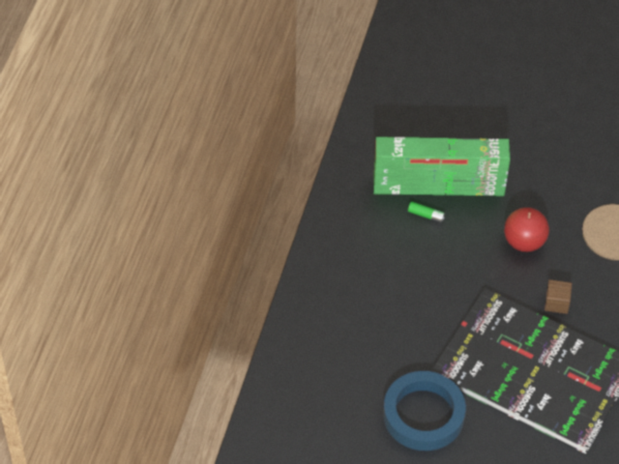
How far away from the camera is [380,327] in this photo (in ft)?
8.318

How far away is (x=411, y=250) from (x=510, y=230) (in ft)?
0.461

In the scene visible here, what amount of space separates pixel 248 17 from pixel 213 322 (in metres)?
0.605

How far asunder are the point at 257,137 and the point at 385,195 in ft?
2.512

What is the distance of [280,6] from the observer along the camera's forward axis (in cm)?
332.6

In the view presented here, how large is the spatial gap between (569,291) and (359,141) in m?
0.398

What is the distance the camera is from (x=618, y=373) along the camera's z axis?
2.481 m

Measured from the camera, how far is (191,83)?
110.00 inches

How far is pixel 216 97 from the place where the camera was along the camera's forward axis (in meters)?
2.978

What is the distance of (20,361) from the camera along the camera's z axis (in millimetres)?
2254

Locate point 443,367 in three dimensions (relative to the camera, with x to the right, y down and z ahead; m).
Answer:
(0.178, 0.180, 2.483)

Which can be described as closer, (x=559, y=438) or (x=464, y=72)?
(x=559, y=438)

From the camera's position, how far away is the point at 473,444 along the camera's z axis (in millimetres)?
2431

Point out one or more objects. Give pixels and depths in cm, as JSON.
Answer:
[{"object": "box", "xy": [441, 166], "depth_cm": 261.5}]

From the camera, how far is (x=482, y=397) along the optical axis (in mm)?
2462

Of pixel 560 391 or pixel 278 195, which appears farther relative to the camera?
pixel 278 195

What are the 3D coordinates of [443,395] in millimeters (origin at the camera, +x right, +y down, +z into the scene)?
(177, 216, 2468)

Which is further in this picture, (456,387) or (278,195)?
(278,195)
